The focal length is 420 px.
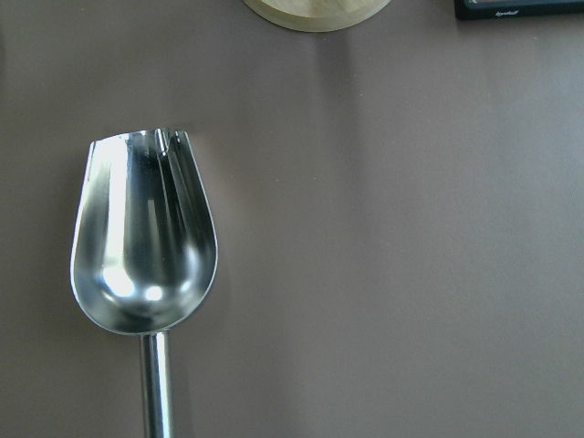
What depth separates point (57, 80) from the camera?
32.3 centimetres

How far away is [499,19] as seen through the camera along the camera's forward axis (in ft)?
1.03

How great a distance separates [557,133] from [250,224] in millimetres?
234

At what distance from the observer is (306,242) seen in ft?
1.02

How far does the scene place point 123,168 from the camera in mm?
296

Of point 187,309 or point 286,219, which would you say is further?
point 286,219

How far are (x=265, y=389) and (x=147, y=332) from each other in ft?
0.31

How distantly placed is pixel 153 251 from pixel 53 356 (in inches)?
4.61

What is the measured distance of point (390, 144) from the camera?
1.021 ft

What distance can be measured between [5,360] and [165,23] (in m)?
0.28

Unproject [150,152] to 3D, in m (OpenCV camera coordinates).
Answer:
(-0.101, -0.046, 0.299)

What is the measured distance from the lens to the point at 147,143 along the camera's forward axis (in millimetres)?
300

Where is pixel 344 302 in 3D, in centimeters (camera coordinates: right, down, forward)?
(3.7, 6.2, 30.6)

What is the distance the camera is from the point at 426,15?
1.034ft

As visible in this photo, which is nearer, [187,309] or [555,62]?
[187,309]

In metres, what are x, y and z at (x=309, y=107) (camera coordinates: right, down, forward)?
(0.012, -0.082, 0.315)

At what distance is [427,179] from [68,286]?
27.7cm

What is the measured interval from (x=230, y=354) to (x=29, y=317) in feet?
0.50

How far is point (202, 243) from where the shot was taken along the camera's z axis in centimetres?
28.9

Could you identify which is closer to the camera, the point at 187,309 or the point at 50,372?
the point at 187,309

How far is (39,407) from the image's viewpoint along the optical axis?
31.0cm
